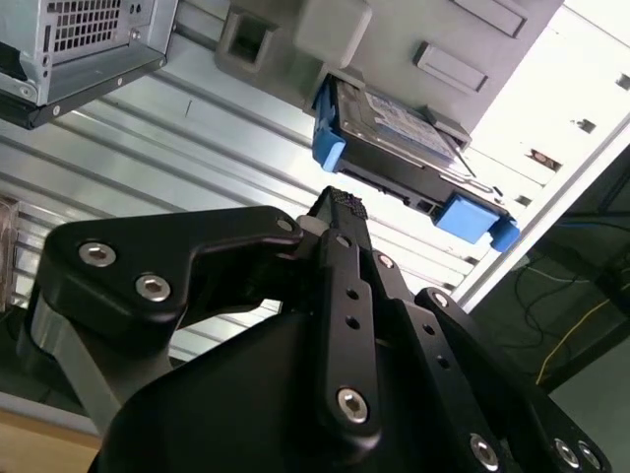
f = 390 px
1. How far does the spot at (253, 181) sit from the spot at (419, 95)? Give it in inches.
6.5 inches
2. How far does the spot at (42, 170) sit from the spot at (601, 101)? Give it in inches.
19.9 inches
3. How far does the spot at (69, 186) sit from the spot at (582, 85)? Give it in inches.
18.5 inches
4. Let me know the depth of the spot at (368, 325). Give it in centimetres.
8.6 centimetres
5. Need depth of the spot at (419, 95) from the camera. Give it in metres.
0.314 metres
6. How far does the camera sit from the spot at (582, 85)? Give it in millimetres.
316 millimetres
